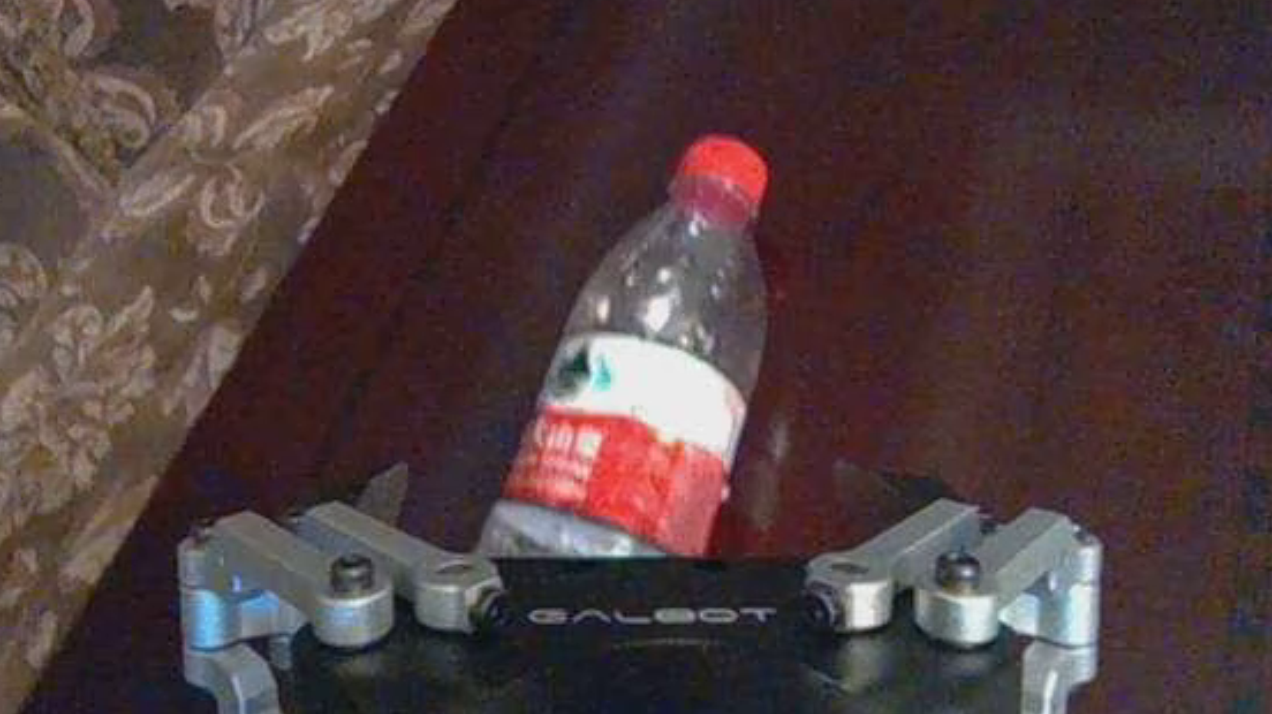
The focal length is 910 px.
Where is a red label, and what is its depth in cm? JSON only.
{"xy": [602, 466], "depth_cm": 25.8}
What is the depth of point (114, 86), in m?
1.205
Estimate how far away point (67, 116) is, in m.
1.198
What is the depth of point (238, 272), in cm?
102.4
